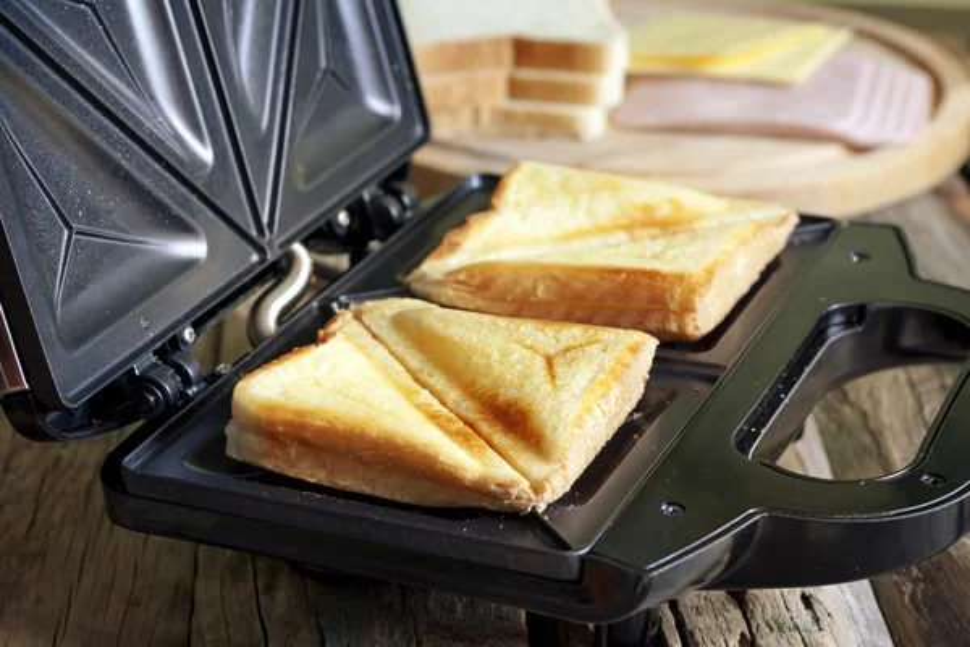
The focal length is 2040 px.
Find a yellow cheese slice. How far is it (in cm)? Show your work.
Location: (763, 62)
Endpoints: (629, 73), (851, 38)
Span in pixels = √((851 − 629)² + (73 − 38)²) = 225 px
Actual span ≈ 11.5 cm
Depth = focal length × actual span / span in pixels = 2040 × 11.5 / 225 = 104.3 cm
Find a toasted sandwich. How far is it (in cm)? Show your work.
Location: (440, 406)
Endpoints: (233, 416), (641, 393)
Span in pixels = √((641 − 233)² + (416 − 393)²) = 409 px
Actual span ≈ 11.5 cm
Depth = focal length × actual span / span in pixels = 2040 × 11.5 / 409 = 57.4 cm
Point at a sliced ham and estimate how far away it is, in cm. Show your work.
Location: (801, 109)
Endpoints: (613, 115), (930, 99)
Span in pixels = √((930 − 613)² + (115 − 99)²) = 317 px
Actual span ≈ 15.4 cm
Depth = focal length × actual span / span in pixels = 2040 × 15.4 / 317 = 99.1 cm
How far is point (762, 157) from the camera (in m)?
0.936
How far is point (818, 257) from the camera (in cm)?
68.4
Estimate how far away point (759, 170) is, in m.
0.928
